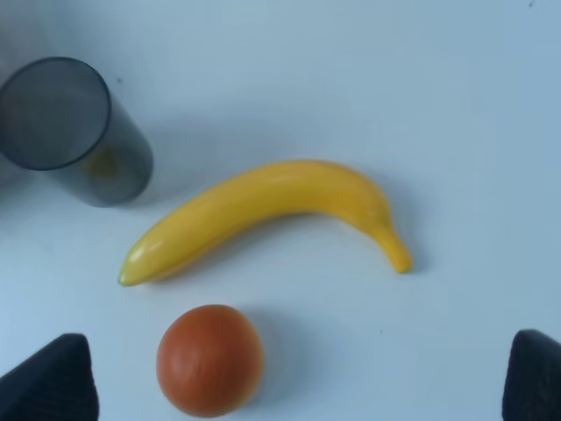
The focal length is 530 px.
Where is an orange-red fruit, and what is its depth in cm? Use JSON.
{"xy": [209, 351], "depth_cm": 31.1}
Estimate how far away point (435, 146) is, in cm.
40.0
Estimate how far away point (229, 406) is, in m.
0.313
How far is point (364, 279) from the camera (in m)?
0.377
